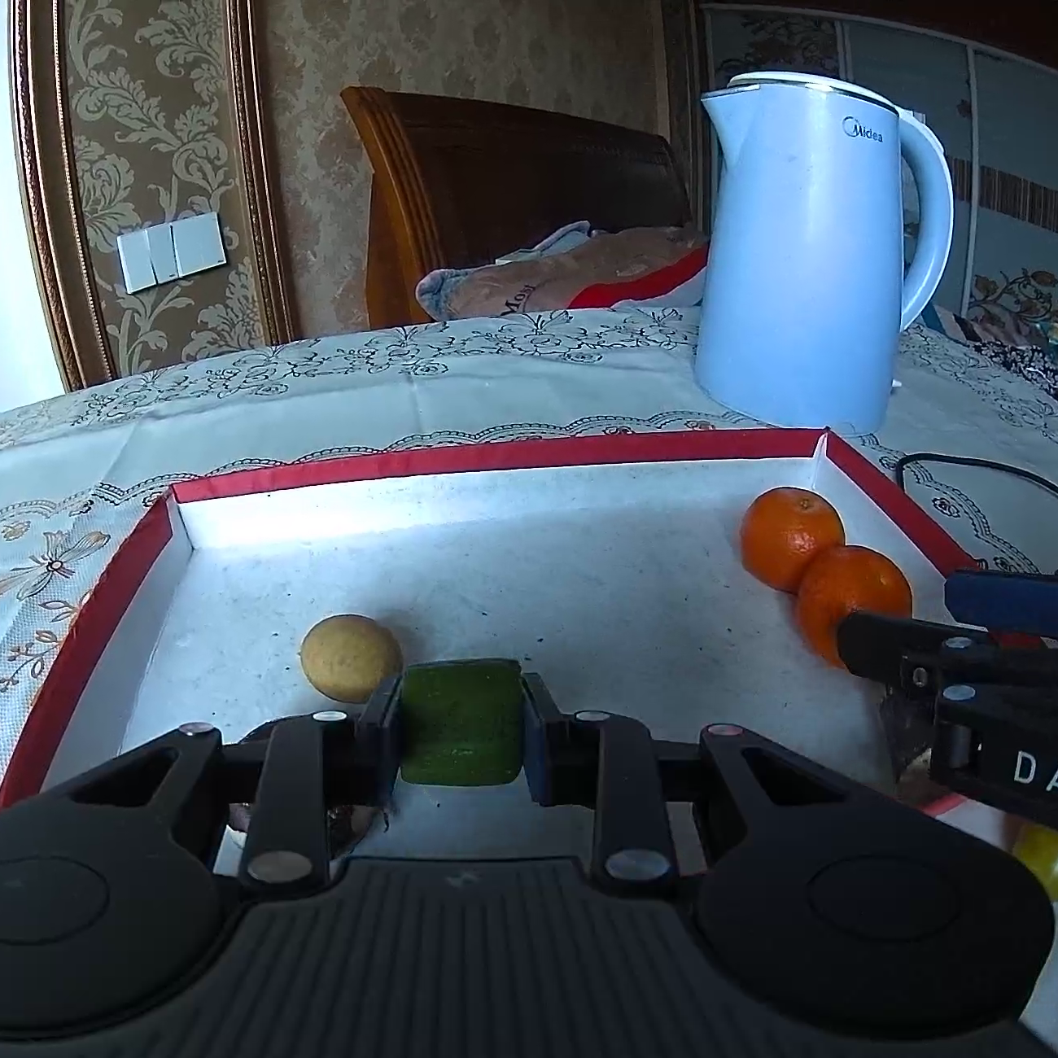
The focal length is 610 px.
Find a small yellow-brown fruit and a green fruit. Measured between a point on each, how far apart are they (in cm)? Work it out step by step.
Small yellow-brown fruit: pixel (351, 656), depth ≈ 17.8 cm
Green fruit: pixel (461, 725), depth ≈ 13.2 cm
Offset across the image ≈ 3.3 cm
Depth offset = 17.8 - 13.2 = 4.6 cm
Distance = √(offset across the image² + depth offset²) = √(3.3² + 4.6²) = 5.7 cm
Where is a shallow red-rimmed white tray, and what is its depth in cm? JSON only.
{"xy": [483, 456], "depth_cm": 25.9}
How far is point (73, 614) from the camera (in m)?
0.235
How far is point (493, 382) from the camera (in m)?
0.416
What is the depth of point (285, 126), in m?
0.884
